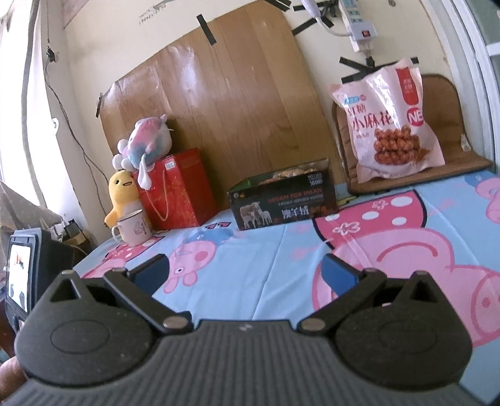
### Roughly how long would you say the box at 282,198 is?
~7.8 in

